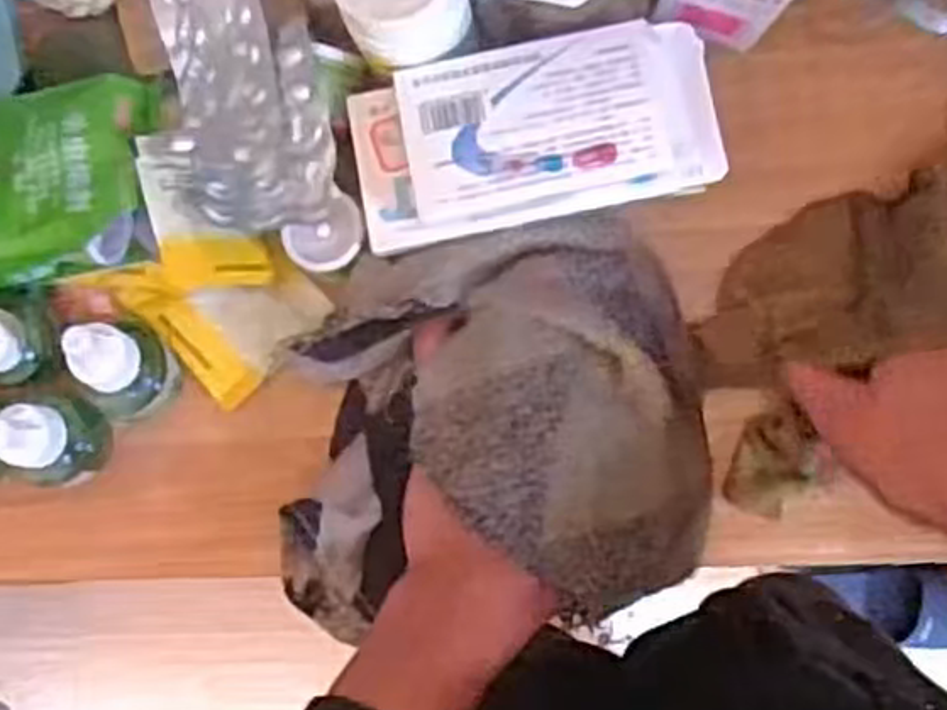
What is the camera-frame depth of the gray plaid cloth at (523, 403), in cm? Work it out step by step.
Opposite edges: (279, 512), (709, 509)
True span across the line of sight ≈ 18.9 cm
Apparent span = sqrt((709 - 279)^2 + (512 - 509)^2) = 430 px
Focal length ≈ 1140 px
Distance = focal length * true span / apparent span = 1140 * 18.9 / 430 = 50.1 cm
